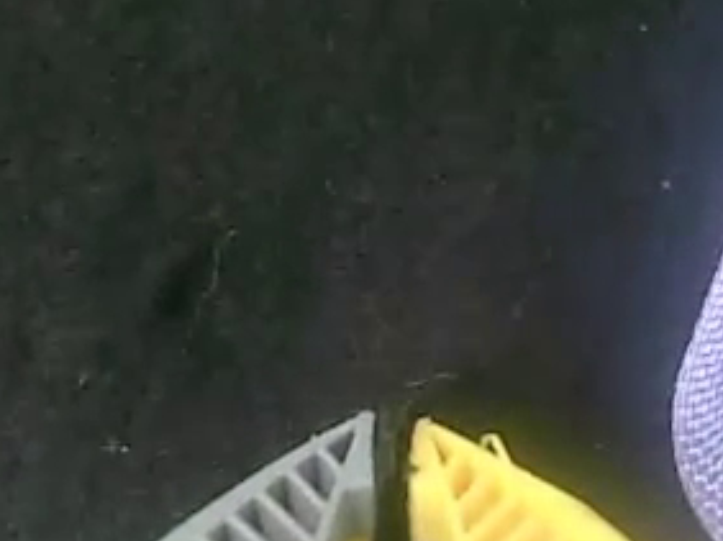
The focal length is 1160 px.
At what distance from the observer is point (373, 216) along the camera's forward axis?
0.142 metres

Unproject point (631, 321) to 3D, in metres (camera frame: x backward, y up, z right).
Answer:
(-0.135, -0.006, 0.032)

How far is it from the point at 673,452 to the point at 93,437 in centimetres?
7.0

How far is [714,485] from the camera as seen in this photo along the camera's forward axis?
0.130 metres

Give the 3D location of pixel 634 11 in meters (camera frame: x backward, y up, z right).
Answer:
(-0.136, 0.031, 0.033)

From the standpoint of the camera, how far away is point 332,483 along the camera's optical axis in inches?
4.65

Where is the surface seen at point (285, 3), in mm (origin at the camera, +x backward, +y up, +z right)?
(-144, 33, -9)

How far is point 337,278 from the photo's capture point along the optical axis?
14.3cm

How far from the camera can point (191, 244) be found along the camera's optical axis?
0.146m

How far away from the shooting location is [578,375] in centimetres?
13.7

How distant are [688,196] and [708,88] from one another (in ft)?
0.043

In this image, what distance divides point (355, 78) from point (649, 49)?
36mm

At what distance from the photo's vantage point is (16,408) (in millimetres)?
148

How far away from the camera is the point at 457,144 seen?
0.460 feet

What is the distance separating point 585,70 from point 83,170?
0.063 metres

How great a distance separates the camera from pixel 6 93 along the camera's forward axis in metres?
0.150

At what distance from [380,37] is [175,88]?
0.026 metres

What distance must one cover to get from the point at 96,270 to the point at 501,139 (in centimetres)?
5.2
